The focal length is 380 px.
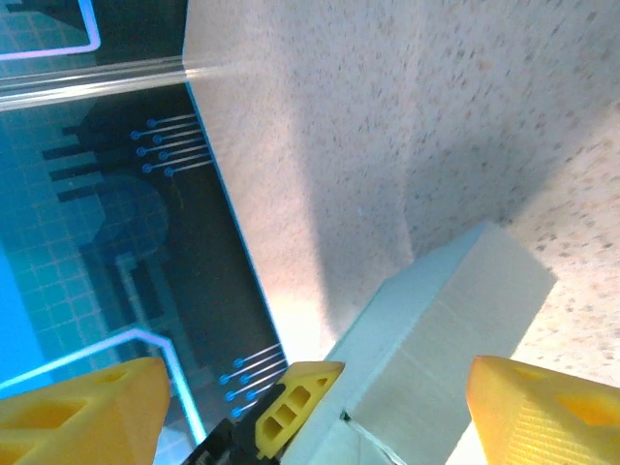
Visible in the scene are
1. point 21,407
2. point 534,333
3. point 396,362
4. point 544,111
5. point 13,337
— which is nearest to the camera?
point 21,407

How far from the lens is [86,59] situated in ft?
2.33

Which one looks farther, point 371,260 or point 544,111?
point 371,260

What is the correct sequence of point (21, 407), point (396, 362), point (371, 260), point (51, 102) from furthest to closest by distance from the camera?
point (51, 102) → point (371, 260) → point (396, 362) → point (21, 407)

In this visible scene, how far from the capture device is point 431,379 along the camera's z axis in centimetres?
14.3

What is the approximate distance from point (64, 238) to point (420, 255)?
693 mm

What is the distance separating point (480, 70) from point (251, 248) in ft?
1.96

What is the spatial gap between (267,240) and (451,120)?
1.446ft

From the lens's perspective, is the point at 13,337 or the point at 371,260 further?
the point at 13,337

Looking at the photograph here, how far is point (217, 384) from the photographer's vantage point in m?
0.78

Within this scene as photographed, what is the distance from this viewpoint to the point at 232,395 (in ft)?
2.57

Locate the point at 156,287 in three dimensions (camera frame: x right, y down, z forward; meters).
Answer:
(-0.311, 0.102, 0.759)

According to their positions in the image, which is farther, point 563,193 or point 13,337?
point 13,337

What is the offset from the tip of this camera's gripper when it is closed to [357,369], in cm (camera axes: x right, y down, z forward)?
(2.0, 2.7, 8.2)

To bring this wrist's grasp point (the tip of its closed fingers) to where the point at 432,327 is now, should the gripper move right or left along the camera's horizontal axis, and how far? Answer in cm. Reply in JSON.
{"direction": "right", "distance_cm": 4.6}

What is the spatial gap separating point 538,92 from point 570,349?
0.446 feet

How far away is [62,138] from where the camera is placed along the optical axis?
28.78 inches

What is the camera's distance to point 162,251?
77.2 cm

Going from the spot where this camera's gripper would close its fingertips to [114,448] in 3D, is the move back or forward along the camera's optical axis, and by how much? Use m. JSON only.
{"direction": "back", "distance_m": 0.023}

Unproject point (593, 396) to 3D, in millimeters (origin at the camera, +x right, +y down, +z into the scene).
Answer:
(52, 30, 70)

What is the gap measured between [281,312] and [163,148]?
427 millimetres

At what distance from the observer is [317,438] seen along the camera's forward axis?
0.498 ft

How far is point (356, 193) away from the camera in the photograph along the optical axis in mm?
343

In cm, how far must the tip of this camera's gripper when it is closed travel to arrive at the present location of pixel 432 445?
7.5

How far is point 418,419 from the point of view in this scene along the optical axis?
13.9 cm

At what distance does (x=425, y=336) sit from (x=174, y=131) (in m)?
0.79

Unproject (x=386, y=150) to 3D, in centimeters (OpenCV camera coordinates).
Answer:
(5.7, -6.5, 28.8)
